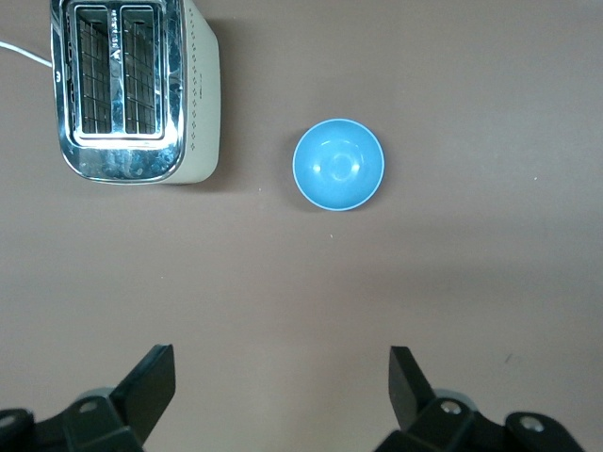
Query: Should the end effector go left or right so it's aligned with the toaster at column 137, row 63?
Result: Left!
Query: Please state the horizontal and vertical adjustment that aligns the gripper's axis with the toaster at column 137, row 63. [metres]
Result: It's 0.193 metres left and 0.239 metres up.
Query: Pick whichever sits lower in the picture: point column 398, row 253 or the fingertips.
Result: The fingertips are lower in the picture.
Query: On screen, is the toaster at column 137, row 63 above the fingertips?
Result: Yes.
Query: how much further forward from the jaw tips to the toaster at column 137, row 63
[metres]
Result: 0.297 metres or so.
